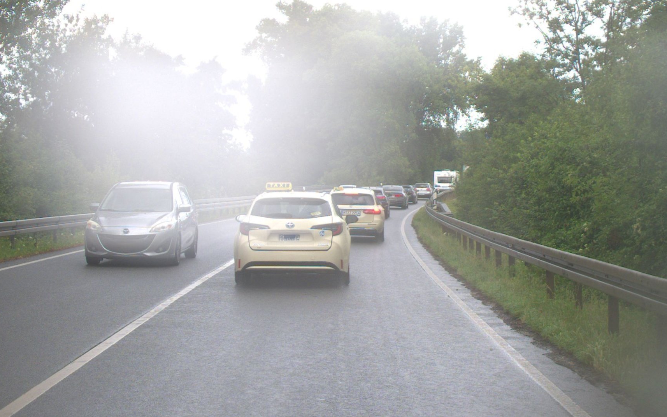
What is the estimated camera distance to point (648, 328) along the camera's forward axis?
50.0 feet

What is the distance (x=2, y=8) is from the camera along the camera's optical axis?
54987mm

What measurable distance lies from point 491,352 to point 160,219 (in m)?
14.1

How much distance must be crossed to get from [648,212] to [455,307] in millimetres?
3220

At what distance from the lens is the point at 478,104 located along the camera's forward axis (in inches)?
2696

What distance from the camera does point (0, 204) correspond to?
33.0 meters

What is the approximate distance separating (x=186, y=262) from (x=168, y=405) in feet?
55.6

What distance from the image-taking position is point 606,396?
996 cm

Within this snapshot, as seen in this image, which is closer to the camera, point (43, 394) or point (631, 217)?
point (43, 394)

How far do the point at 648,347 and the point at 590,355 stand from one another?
3.63 feet

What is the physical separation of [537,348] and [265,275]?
722 centimetres

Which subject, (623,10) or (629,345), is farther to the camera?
(623,10)

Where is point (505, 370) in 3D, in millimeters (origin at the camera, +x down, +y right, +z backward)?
(1357, 1446, -11248)

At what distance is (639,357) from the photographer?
11.7 m

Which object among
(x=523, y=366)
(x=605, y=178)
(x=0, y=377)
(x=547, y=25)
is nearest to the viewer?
(x=0, y=377)

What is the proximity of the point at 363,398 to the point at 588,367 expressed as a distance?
2536 mm

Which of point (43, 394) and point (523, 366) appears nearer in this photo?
point (43, 394)

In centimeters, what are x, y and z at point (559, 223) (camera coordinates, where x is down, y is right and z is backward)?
(28, 431, -2554)

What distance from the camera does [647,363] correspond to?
11007mm

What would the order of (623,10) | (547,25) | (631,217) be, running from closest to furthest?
(631,217) → (623,10) → (547,25)

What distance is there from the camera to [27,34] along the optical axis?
180 ft

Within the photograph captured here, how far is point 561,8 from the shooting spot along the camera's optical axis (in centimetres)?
4855

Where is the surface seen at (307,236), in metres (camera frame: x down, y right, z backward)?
(0.40, -0.37, -19.15)
